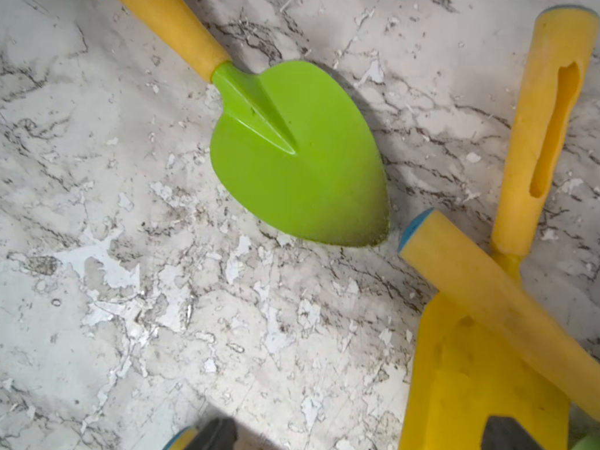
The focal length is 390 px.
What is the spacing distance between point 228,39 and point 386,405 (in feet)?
0.619

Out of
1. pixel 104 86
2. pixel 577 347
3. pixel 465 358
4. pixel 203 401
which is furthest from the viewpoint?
pixel 104 86

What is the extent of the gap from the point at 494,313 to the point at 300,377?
0.310 ft

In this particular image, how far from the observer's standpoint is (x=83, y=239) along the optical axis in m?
0.213

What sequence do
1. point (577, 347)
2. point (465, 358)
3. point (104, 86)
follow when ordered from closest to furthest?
1. point (577, 347)
2. point (465, 358)
3. point (104, 86)

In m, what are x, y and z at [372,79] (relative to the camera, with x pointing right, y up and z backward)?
(0.038, 0.069, -0.193)

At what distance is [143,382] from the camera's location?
0.202 metres

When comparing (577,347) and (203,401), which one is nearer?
(577,347)

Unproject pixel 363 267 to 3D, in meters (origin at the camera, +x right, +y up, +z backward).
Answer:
(0.032, -0.019, -0.187)

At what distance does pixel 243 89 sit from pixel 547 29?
0.138m

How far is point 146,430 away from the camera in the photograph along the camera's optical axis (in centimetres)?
19.9

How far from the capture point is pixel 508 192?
0.528 feet

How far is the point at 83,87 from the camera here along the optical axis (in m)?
0.220

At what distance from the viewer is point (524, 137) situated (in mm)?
156

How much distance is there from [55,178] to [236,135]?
98 millimetres

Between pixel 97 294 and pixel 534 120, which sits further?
pixel 97 294

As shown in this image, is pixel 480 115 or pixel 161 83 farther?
pixel 161 83

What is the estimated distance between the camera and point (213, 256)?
200 millimetres

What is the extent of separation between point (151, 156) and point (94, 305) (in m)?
0.075

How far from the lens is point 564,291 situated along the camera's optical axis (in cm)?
16.9

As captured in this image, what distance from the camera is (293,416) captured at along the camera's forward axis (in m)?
0.187

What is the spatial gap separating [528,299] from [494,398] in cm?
4.8

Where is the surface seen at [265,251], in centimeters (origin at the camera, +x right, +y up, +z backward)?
(-1.5, -1.2, -19.6)
